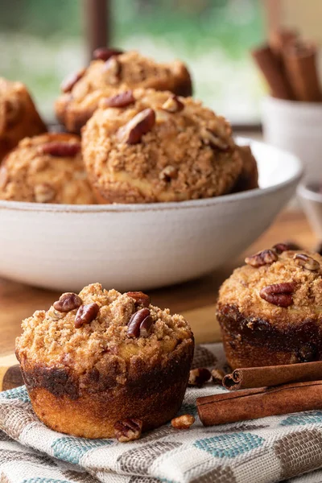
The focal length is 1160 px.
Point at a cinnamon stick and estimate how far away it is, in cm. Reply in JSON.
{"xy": [273, 72], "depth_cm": 87.4}
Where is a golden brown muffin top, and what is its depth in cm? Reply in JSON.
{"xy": [100, 332], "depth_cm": 50.2}
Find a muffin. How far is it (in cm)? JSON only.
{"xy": [105, 362], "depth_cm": 49.1}
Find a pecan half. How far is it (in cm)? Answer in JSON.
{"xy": [59, 149], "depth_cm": 64.9}
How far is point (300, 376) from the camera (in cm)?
52.6
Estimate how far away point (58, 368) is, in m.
0.493
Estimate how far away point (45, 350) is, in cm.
50.0
